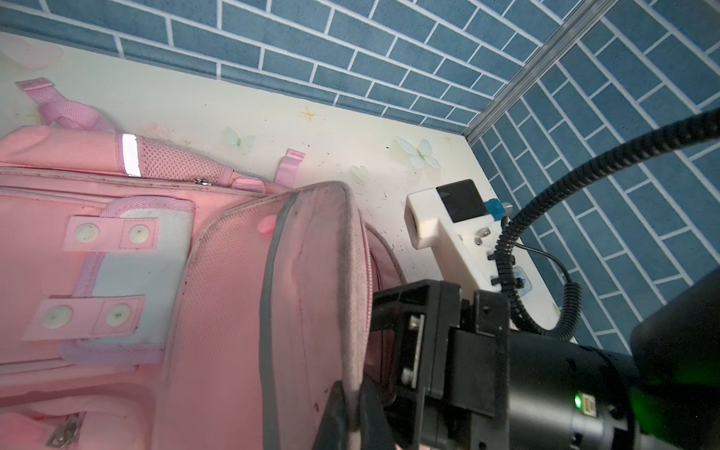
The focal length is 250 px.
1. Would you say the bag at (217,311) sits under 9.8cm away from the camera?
No
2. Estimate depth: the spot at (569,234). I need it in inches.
22.1
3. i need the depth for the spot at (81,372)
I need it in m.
0.158
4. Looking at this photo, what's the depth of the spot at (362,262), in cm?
12.2
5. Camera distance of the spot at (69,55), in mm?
309
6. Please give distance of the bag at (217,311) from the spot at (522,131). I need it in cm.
75.8
